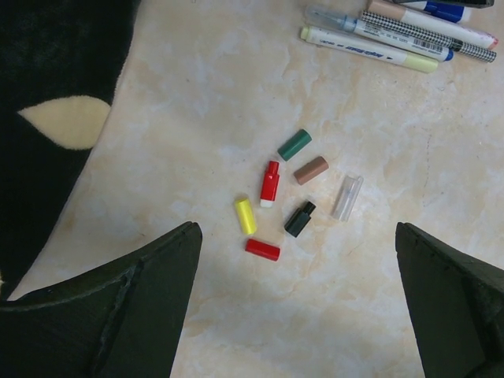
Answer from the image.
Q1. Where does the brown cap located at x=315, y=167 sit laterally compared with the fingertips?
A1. 1.6 cm to the right

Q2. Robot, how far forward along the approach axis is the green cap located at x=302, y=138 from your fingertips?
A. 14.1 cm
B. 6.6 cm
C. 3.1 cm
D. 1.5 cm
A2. A

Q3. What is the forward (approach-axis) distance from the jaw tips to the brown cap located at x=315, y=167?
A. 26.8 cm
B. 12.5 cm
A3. B

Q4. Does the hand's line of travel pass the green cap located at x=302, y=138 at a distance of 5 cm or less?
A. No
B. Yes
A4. A

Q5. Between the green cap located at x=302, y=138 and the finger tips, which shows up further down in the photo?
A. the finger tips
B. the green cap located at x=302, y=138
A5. A

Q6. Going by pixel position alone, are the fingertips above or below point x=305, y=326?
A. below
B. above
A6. B

